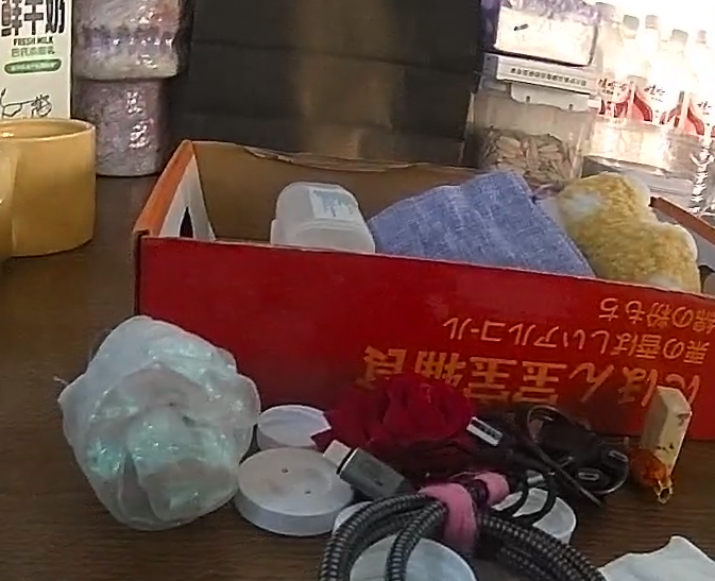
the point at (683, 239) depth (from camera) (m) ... 0.375
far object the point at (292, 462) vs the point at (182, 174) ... point at (182, 174)
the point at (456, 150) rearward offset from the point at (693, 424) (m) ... 0.394
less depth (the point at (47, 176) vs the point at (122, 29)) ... point at (47, 176)
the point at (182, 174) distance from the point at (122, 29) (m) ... 0.311
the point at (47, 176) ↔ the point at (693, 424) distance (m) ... 0.390
